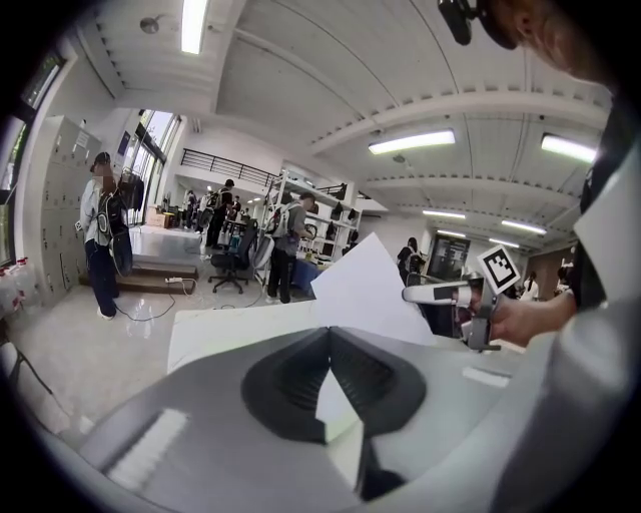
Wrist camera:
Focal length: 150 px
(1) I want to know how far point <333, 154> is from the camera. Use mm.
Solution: about 2946mm
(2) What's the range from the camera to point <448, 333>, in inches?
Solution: about 7.7in
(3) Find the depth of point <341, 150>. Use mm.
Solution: about 2709mm
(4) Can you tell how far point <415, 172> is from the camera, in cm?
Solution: about 262.7cm
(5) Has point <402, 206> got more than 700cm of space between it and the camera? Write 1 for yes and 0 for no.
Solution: 0
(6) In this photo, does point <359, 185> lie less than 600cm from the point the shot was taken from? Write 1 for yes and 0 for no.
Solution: 1
